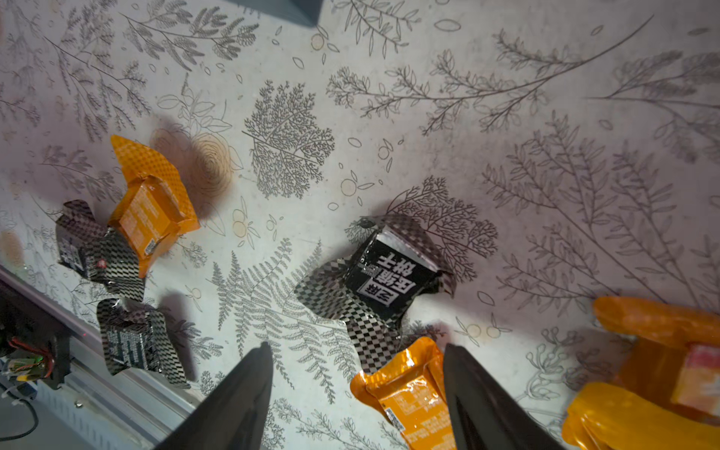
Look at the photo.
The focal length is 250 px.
the black checkered cookie at (389, 280) offset above or below gripper aim (wrist camera): 12 mm up
the metal rail at (93, 389) vertical offset from gripper line, tool frame: 171 mm down
required fingertip move to reach the orange cookie at (409, 393): 27 mm to the right, 42 mm down, 15 mm forward
